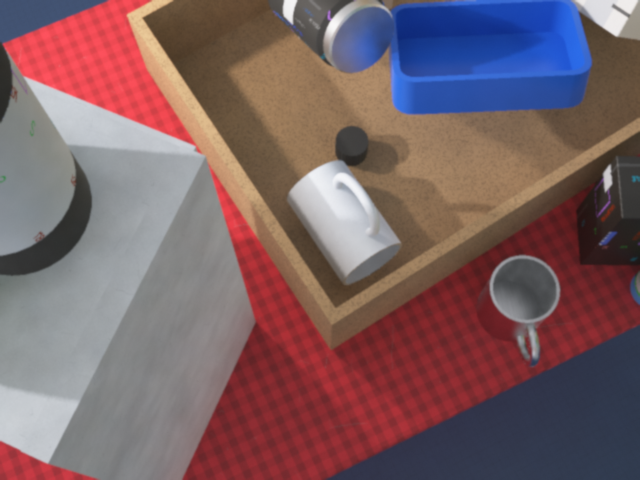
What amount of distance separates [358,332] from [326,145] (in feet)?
0.724

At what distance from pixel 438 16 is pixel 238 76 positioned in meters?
0.248

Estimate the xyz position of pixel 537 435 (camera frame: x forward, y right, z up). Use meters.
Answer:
(1.846, 0.428, -0.385)

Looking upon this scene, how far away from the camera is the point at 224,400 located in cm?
98.8

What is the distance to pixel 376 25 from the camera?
3.079ft

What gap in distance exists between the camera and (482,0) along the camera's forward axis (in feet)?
3.269

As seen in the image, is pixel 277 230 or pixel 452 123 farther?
pixel 452 123

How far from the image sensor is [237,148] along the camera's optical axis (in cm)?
107.4

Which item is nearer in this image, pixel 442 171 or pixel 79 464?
pixel 79 464

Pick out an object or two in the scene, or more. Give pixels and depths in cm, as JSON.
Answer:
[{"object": "mug", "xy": [520, 299], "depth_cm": 101.6}]

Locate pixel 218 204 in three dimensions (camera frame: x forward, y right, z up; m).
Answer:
(0.663, -0.072, 0.025)

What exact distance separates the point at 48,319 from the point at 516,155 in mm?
660

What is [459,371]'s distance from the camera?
996mm

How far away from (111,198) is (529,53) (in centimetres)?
58.0

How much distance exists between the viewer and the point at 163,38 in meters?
1.052

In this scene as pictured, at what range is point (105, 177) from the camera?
0.582 metres

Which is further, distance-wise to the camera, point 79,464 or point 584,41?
point 584,41

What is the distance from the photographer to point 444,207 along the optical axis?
1051mm
